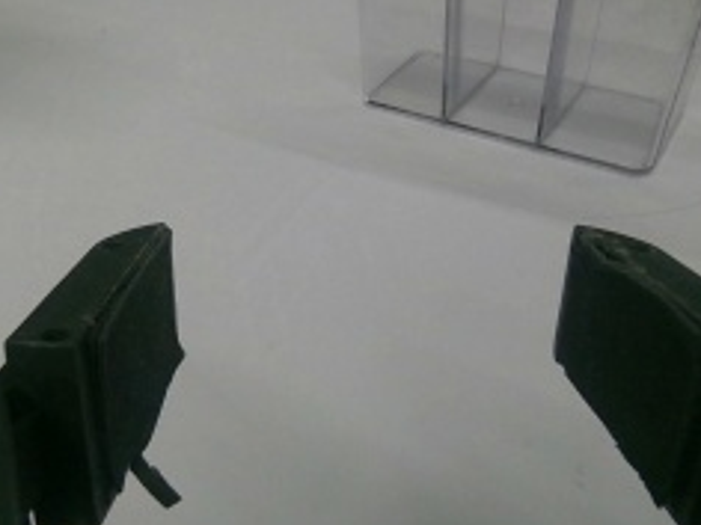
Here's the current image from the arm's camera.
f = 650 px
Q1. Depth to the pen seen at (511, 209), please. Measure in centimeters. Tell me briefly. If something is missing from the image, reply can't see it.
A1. can't see it

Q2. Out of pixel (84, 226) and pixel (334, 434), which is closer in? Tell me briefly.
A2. Pixel (334, 434), it seems.

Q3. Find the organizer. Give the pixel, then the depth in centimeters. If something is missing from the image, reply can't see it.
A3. (542, 22), 22.6 cm

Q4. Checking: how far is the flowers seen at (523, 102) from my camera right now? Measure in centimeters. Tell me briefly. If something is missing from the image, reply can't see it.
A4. can't see it

